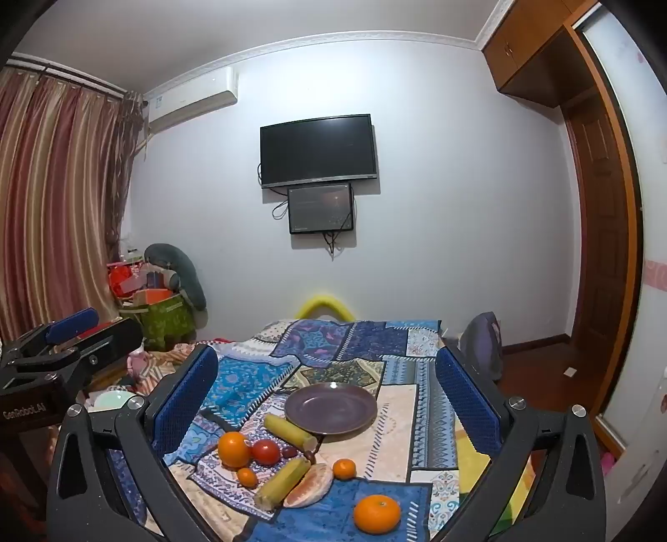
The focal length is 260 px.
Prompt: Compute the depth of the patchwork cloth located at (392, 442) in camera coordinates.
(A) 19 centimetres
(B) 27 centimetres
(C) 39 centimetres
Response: (C)

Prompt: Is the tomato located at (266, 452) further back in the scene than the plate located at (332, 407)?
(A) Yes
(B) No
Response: (B)

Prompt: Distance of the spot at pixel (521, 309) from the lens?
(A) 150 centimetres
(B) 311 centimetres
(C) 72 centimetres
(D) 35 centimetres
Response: (A)

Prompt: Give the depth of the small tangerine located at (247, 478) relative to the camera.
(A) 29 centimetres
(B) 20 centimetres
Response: (A)

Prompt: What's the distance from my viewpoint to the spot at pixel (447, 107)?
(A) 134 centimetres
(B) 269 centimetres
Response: (A)

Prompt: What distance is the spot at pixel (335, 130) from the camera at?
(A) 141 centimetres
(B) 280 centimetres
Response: (A)

